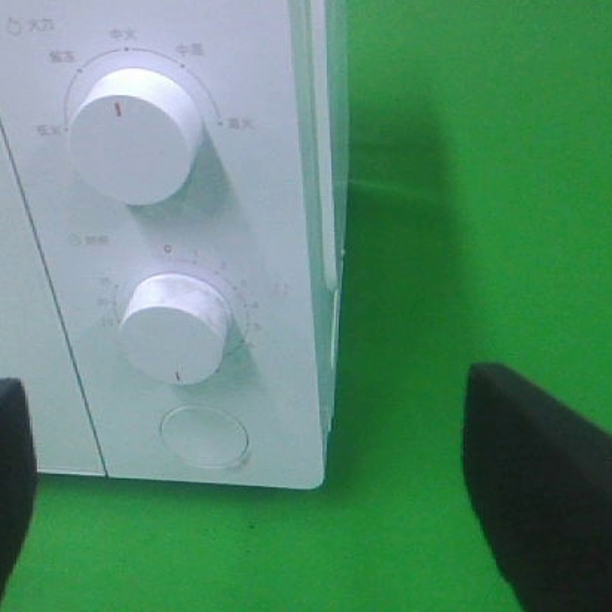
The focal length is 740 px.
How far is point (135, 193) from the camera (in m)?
0.217
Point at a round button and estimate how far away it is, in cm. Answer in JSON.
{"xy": [202, 438], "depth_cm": 28.9}
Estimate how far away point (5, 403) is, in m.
0.117
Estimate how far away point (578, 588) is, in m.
0.085
